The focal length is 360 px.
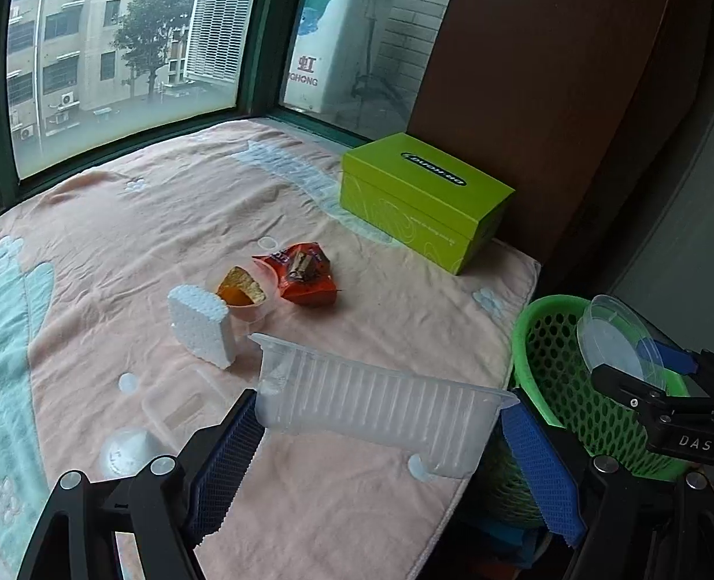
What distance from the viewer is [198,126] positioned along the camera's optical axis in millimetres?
679

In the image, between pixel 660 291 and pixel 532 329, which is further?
pixel 660 291

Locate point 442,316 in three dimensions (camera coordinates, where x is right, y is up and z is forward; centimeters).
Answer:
(9.3, -2.8, 38.2)

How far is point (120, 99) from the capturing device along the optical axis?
0.511 metres

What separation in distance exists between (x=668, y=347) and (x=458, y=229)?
0.879ft

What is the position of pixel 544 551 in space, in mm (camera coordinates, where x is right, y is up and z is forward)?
(320, -458, 432)

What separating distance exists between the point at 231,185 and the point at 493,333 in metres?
0.426

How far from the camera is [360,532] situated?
204 mm

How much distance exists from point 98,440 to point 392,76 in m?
1.293

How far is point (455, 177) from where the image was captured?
45.0 cm

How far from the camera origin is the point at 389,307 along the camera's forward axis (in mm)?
378

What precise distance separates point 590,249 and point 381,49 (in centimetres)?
88.7

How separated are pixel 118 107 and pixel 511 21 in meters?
0.703

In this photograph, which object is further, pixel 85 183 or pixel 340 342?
pixel 85 183

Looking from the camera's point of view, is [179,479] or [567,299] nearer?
[179,479]

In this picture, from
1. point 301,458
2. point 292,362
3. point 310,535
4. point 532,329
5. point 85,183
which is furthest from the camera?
point 85,183

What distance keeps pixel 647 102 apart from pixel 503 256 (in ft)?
1.762

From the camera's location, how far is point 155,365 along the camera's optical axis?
0.883 ft

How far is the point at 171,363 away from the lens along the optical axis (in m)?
0.275

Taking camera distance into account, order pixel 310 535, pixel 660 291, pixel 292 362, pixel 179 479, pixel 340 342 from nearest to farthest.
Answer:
pixel 179 479 < pixel 292 362 < pixel 310 535 < pixel 340 342 < pixel 660 291

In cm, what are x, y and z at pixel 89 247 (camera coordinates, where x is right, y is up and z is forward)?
(-33.6, 5.6, 35.2)

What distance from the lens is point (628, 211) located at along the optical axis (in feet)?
2.153

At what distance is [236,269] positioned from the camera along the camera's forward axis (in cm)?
31.9
